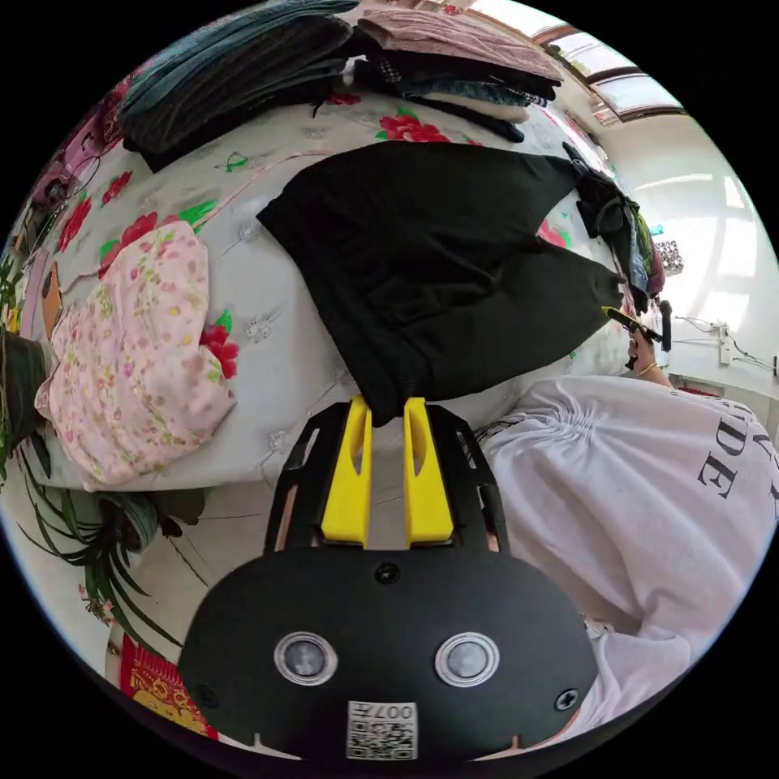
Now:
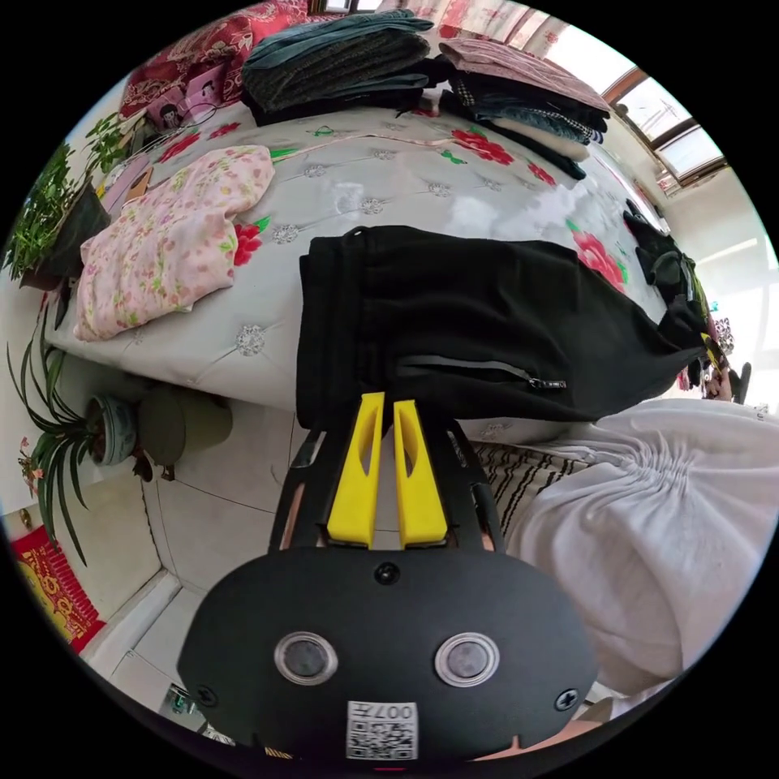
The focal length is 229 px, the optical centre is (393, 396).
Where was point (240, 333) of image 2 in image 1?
[270, 441]
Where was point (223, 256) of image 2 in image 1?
[217, 386]
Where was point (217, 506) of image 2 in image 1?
[246, 528]
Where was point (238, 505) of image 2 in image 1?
[264, 518]
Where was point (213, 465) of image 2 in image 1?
[227, 494]
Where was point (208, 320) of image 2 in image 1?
[233, 440]
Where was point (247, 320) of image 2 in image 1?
[270, 429]
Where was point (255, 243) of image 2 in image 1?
[231, 347]
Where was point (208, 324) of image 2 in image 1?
[234, 442]
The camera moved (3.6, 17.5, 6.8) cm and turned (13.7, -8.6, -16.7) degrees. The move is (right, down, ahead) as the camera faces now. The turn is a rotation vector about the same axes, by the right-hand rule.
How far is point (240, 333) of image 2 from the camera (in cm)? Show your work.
In image 1: (270, 441)
Lens distortion: too large to triangulate
Depth ~ 25.3 cm
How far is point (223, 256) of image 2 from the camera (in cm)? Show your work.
In image 1: (217, 386)
Lens distortion: too large to triangulate
Depth ~ 21.9 cm
